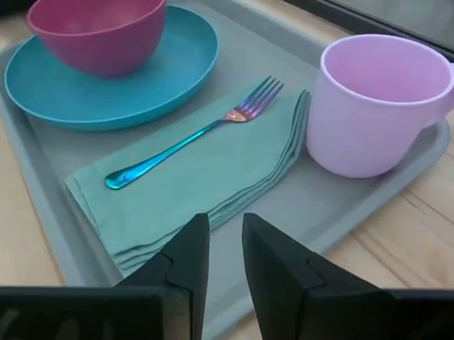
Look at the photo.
<question>Suppose the fork seen at <246, 111> and the pale pink cup seen at <391, 86> swapped positions. From the camera's view, which side of the fork seen at <246, 111> would the pale pink cup seen at <391, 86> sit on, right or left?</question>
<answer>Left</answer>
<question>In the camera's view, would moving the gripper a little to the left bring it sideways nearer to the fork seen at <246, 111>?</question>
<answer>No</answer>
